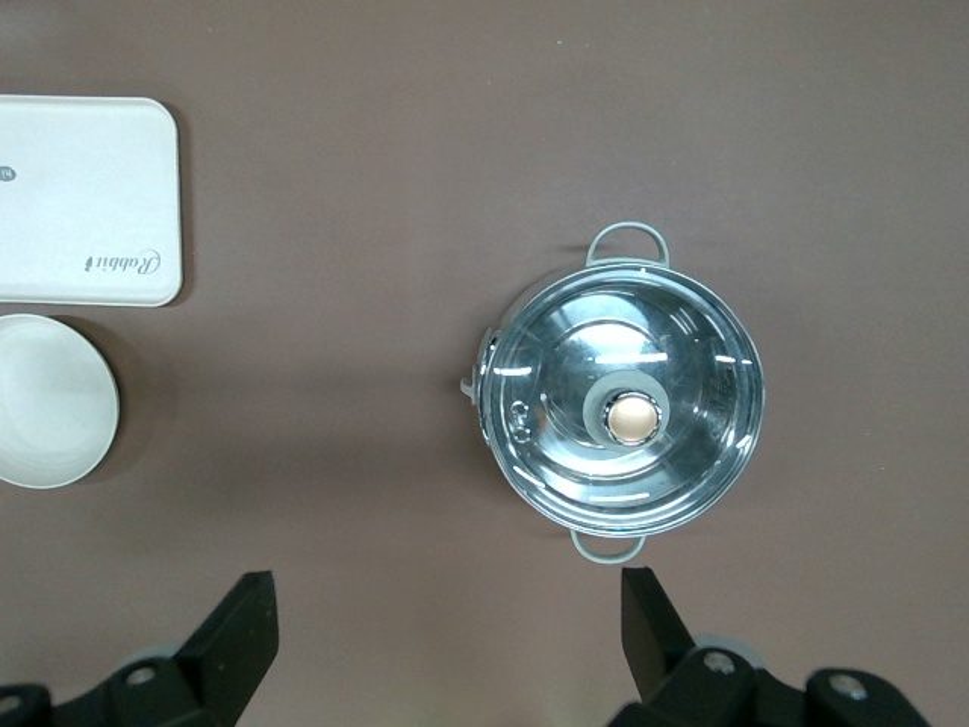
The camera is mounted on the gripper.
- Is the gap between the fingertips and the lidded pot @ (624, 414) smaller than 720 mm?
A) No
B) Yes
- B
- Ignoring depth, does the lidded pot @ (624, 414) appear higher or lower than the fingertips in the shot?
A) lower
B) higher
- B
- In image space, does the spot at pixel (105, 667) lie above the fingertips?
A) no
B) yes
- A
